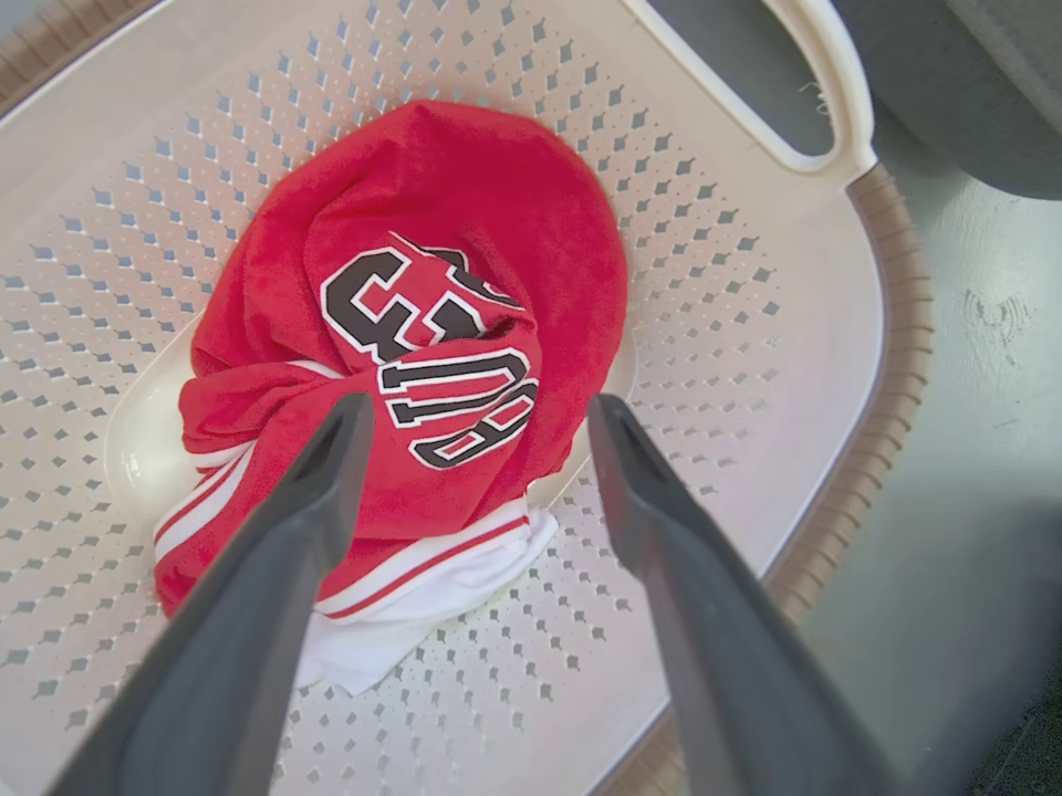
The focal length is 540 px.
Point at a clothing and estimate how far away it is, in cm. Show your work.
Position in the image: (420, 291)
Edge pixels: (348, 624), (452, 105)
Size in the image = sqrt((452 - 348)**2 + (624 - 105)**2) = 529 px
Actual size ~ 21.5 cm
Distance from the camera = focal length * actual size / size in the image = 540 * 21.5 / 529 = 21.9 cm
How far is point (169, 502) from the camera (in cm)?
23.1
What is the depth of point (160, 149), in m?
0.17
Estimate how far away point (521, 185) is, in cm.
22.2
